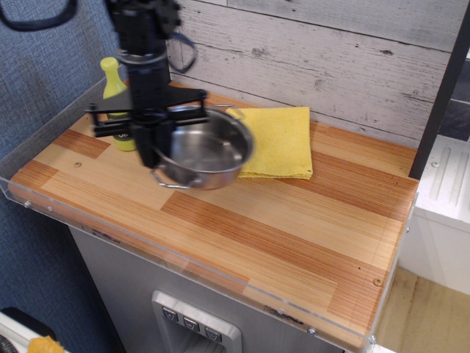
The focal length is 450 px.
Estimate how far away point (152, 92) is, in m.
0.36
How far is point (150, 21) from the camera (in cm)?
32.2
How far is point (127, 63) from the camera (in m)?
0.34
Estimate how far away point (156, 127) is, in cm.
39.2
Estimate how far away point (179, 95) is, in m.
0.38
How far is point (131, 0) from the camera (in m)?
0.34
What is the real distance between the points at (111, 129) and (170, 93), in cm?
5.9
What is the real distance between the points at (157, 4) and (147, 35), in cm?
2.6
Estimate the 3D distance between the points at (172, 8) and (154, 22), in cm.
2.0
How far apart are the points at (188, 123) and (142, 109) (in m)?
0.05
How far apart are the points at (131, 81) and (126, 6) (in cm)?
5.6
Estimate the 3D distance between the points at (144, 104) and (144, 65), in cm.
4.0
